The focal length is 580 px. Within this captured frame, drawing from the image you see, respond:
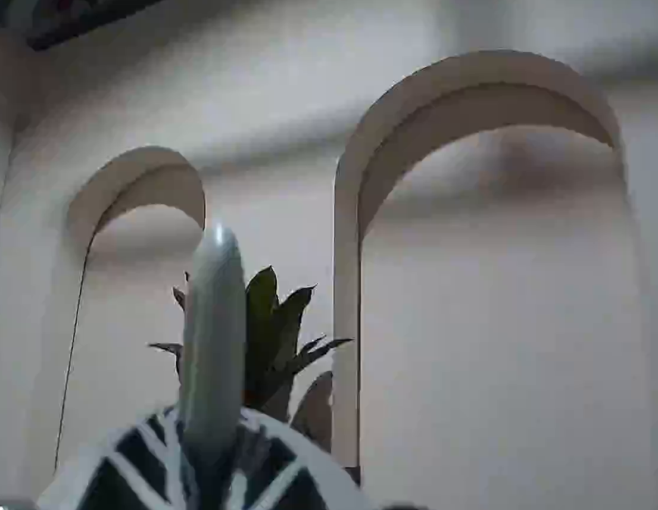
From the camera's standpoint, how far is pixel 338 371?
1.69 meters

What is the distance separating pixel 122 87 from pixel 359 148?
1.20m

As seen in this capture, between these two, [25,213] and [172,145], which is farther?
[25,213]

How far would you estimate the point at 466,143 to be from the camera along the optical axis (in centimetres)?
193.4

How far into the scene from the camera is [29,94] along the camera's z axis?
274.0 centimetres

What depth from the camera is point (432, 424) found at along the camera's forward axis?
1.70 m

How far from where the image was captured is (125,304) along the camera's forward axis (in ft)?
7.53

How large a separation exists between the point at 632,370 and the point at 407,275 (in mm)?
664

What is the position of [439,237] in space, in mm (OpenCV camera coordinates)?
(346, -51, 1871)

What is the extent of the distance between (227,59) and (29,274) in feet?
4.09

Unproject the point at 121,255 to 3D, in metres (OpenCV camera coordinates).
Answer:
(-0.874, 0.008, 2.397)

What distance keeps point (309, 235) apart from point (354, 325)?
31.2 cm

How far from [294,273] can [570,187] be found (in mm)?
834

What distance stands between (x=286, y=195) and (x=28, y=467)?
4.805 feet

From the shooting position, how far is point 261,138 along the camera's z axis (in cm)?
202.7

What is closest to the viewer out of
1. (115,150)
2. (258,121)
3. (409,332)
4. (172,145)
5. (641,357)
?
(641,357)

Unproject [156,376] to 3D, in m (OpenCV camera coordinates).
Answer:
(-0.627, 0.465, 2.112)

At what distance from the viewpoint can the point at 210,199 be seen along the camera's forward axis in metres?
2.04

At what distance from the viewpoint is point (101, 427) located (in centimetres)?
214.9

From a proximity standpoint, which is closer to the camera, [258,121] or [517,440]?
[517,440]

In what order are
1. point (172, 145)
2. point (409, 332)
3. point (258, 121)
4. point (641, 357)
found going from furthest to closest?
point (172, 145), point (258, 121), point (409, 332), point (641, 357)

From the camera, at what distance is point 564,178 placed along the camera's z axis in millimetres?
1768

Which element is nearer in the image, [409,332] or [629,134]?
[629,134]
